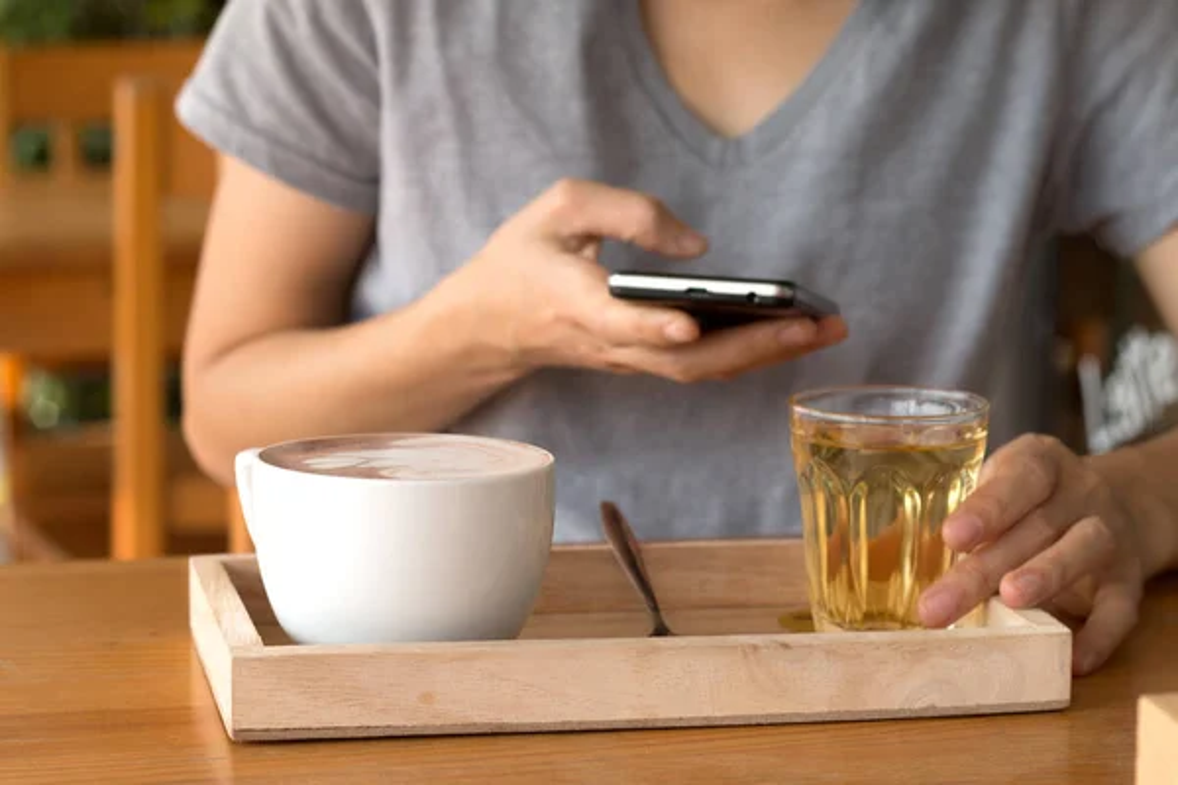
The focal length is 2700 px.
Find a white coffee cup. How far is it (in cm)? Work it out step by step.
Pixel: (401, 536)
Edges: (252, 532), (550, 540)
Size in the image = √((550 - 252)² + (540 - 532)²) = 298 px
Actual size ≈ 10.2 cm
Depth = focal length × actual size / size in the image = 2700 × 10.2 / 298 = 92.4 cm
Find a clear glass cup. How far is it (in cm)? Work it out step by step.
Pixel: (882, 495)
Edges: (856, 628), (902, 387)
Size in the image = √((902 - 856)² + (628 - 387)²) = 245 px
Actual size ≈ 9.2 cm
Depth = focal length × actual size / size in the image = 2700 × 9.2 / 245 = 101.4 cm
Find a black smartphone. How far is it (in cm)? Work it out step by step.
Pixel: (721, 297)
Edges: (609, 285), (837, 309)
Size in the image = √((837 - 609)² + (309 - 285)²) = 229 px
Actual size ≈ 9.2 cm
Depth = focal length × actual size / size in the image = 2700 × 9.2 / 229 = 108.5 cm
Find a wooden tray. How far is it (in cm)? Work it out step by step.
Pixel: (615, 658)
Edges: (203, 658), (1069, 652)
Size in the image = √((1069 - 203)² + (658 - 652)²) = 866 px
Actual size ≈ 29.7 cm
Depth = focal length × actual size / size in the image = 2700 × 29.7 / 866 = 92.6 cm
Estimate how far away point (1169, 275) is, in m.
1.400
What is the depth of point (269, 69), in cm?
133.8
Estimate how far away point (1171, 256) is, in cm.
139.6
